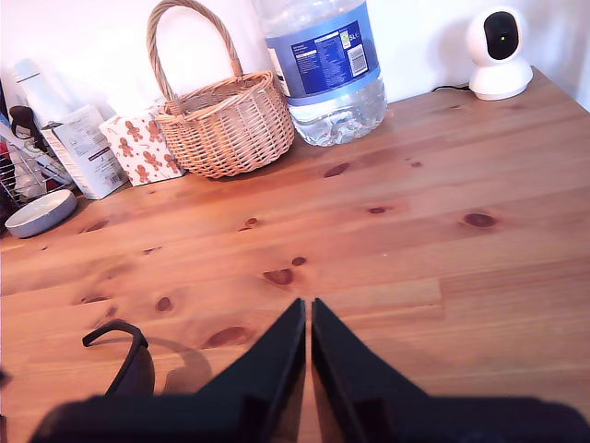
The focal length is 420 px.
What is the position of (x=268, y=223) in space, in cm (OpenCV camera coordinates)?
(-4.0, 0.0, 51.7)

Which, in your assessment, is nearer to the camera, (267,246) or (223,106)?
(267,246)

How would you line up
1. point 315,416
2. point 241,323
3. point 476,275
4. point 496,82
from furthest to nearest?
point 496,82, point 241,323, point 476,275, point 315,416

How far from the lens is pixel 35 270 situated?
0.625 meters

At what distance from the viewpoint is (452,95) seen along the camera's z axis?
67.0 cm

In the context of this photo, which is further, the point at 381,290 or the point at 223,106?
the point at 223,106

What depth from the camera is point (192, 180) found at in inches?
28.85

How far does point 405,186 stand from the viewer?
0.484 meters

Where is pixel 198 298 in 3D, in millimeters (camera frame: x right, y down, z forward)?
(-106, 77, 432)

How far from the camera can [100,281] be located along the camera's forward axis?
53.0 cm

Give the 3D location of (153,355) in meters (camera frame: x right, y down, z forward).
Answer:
(-0.134, 0.120, 0.381)

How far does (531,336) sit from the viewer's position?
0.904 feet

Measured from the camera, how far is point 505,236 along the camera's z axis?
362 millimetres

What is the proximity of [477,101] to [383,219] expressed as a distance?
0.989ft

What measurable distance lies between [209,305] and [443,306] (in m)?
0.223

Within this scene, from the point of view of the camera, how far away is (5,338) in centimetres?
49.0

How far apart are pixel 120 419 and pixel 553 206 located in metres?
0.407

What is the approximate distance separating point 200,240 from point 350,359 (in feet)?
1.536

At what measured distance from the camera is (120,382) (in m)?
0.297

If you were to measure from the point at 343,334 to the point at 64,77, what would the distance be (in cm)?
88.7

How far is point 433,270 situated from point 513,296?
0.066 metres

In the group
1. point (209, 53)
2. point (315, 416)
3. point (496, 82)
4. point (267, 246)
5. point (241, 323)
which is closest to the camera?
point (315, 416)

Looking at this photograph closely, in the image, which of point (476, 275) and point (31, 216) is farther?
point (31, 216)
